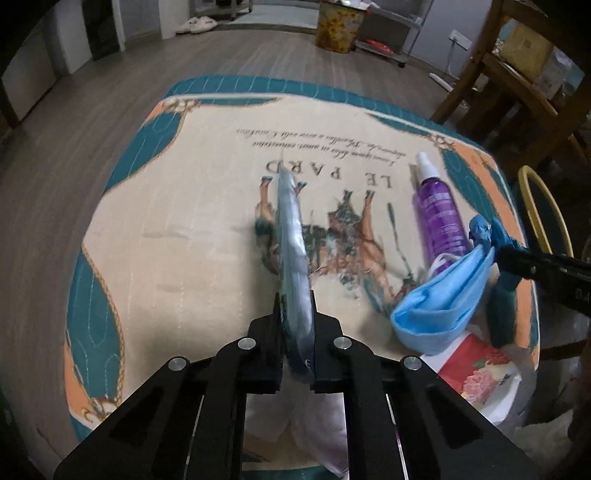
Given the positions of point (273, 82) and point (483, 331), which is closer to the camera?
point (483, 331)

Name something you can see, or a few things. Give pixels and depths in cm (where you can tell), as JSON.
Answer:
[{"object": "silver foil packet", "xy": [292, 236], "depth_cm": 9.6}, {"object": "red flowered wrapper", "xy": [477, 366]}]

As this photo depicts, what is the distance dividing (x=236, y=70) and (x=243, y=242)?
84.2 cm

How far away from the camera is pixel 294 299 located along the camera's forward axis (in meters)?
0.086

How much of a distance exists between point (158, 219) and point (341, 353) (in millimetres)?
148

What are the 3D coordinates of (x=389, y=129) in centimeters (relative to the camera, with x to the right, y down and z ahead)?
(10.8, -13.3, 22.4)

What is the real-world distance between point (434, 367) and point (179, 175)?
9.19 inches

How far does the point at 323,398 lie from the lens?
0.109 m

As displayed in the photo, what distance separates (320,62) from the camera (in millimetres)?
757

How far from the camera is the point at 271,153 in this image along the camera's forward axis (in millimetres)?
183

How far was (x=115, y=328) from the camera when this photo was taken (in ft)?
0.355

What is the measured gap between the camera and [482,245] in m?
0.108

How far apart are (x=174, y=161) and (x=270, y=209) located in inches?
3.79

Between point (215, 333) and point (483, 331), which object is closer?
point (215, 333)

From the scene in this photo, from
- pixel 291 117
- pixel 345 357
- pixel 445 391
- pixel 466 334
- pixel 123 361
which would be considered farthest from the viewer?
pixel 291 117

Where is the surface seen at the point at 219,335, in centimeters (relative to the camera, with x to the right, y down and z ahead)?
(-4.6, 5.5, 12.3)

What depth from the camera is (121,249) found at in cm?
13.0

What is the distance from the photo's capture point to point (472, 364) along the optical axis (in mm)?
103
